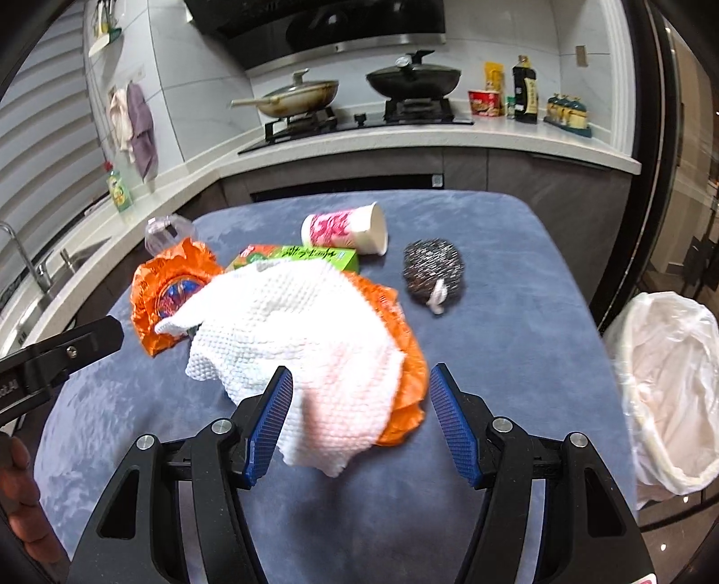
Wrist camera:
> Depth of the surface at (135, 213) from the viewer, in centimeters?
Looks like 59.6 centimeters.
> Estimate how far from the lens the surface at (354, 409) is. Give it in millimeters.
Approximately 138 millimeters.
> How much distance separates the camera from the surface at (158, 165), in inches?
Its depth is about 28.7 inches.
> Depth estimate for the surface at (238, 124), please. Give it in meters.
0.953 meters or so.
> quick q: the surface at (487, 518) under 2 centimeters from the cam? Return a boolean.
false
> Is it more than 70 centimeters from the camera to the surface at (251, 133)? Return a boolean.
true
